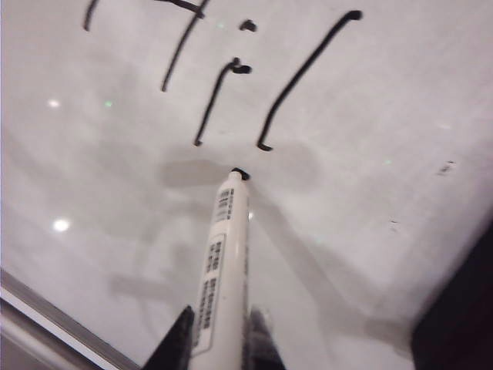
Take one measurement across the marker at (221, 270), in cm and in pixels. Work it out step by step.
Real size ≈ 1.3 cm
Endpoints: (203, 269), (246, 273)
Size in the image = √((246 - 203)² + (273 - 269)²) = 43 px
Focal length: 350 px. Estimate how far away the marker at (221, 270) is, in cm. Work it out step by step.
Distance = focal length × real size / size in the image = 350 × 1.3 / 43 = 10.6 cm
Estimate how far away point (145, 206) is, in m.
0.210
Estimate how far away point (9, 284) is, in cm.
29.0
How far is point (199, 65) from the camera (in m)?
0.163
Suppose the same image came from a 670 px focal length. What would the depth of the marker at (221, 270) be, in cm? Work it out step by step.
Distance = focal length × real size / size in the image = 670 × 1.3 / 43 = 20.3 cm
